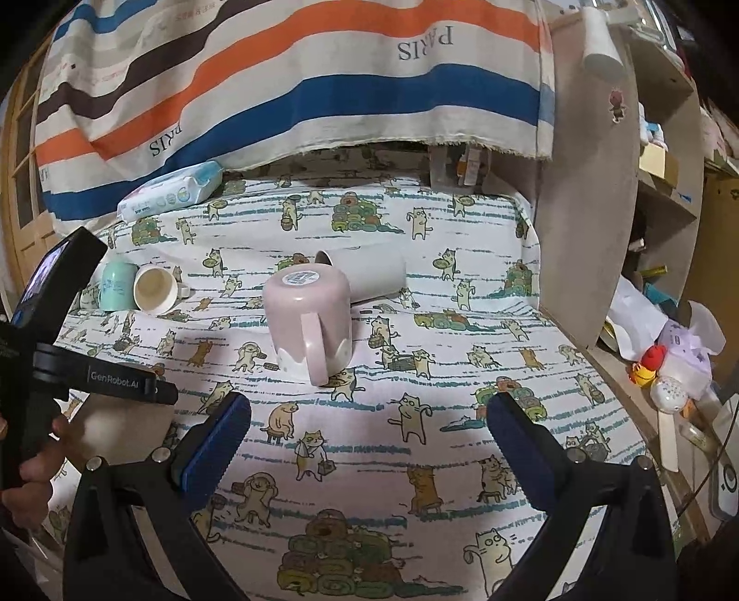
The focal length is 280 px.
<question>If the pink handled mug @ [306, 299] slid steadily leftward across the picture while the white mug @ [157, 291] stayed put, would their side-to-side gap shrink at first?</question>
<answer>yes</answer>
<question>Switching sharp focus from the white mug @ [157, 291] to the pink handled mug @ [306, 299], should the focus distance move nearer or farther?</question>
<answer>nearer</answer>
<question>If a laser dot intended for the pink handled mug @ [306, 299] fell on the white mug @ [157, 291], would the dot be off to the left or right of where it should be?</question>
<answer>left</answer>
